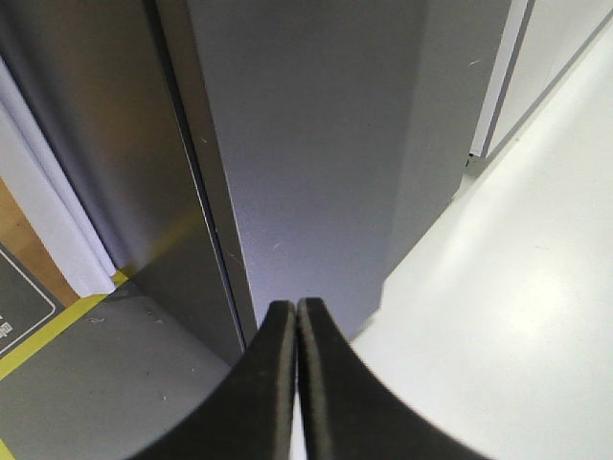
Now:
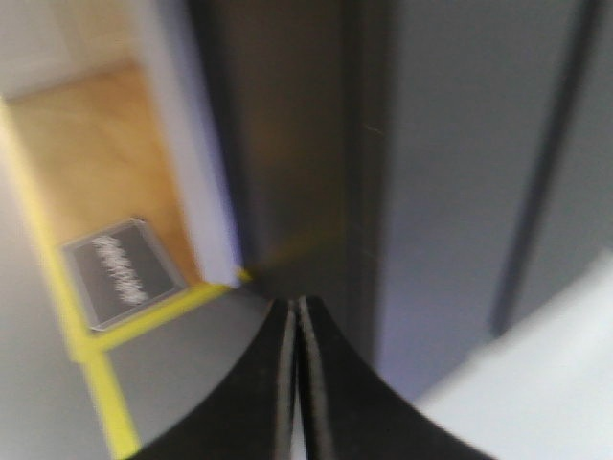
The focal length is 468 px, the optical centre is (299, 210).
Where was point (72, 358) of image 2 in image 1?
out of view
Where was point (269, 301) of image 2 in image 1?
[153, 300]
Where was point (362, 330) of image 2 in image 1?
[243, 324]
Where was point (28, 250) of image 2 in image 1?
out of view
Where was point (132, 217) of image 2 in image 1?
out of view
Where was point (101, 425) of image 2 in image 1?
out of view
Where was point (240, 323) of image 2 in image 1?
[127, 330]
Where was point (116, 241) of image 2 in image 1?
out of view
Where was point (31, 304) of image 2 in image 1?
out of view
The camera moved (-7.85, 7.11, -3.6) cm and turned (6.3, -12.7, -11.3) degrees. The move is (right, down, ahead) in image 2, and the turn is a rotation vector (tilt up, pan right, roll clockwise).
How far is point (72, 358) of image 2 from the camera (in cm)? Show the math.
Match in image 1: out of view, so can't triangulate
Depth ≈ 128.8 cm
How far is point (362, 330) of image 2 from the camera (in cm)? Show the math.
Match in image 1: (243, 324)
Lens distortion: small
Without the rotation = (243, 324) rotated by (-6.3, 12.7, 11.3) degrees = (319, 376)
Parallax in y = 376 - 330 = 46 px
Pixels from centre = 376 - 210 = 166 px
Depth = (focal length * move down - pixels from centre * move ahead) / parallax = (468 * 7.11 - 166 * (-3.6)) / 46 = (3327.48 - (-597.6)) / 46 = 3925.08 / 46 = 85.3 cm
